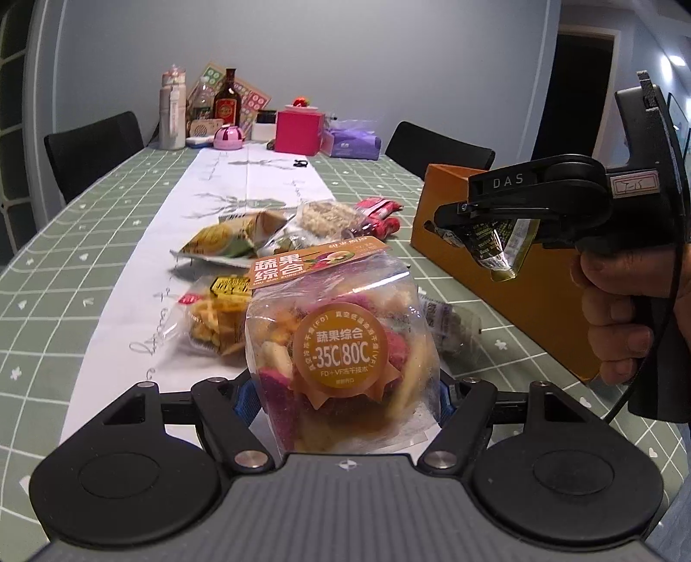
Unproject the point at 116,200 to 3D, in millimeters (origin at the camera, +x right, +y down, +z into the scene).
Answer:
(-409, -157, 446)

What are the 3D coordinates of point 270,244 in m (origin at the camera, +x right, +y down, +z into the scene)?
(-0.081, -0.046, 0.325)

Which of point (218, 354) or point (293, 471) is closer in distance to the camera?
point (293, 471)

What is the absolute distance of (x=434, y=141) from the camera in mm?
875

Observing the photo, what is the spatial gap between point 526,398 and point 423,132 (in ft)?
3.281

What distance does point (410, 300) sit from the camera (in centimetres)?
11.7

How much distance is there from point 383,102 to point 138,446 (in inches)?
49.92

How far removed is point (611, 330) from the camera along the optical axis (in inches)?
5.40

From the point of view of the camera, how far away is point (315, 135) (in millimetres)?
802

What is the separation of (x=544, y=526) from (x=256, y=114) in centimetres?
118.8

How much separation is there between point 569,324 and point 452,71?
1221mm

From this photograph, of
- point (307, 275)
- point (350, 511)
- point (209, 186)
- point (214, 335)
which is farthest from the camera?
point (209, 186)

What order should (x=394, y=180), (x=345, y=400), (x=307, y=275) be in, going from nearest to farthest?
1. (x=345, y=400)
2. (x=307, y=275)
3. (x=394, y=180)

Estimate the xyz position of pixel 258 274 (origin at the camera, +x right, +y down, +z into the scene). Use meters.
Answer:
(-0.040, -0.007, 0.142)

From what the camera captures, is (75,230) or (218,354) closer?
(218,354)

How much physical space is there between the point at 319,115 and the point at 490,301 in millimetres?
694

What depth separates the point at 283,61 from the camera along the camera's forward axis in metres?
0.890

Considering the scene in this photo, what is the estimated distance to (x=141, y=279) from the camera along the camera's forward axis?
28.6cm

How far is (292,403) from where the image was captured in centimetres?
10.4

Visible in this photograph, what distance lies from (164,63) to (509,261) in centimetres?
119.0

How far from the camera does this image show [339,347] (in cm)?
10.3

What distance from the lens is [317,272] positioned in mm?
133

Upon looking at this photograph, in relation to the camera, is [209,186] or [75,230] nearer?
[75,230]
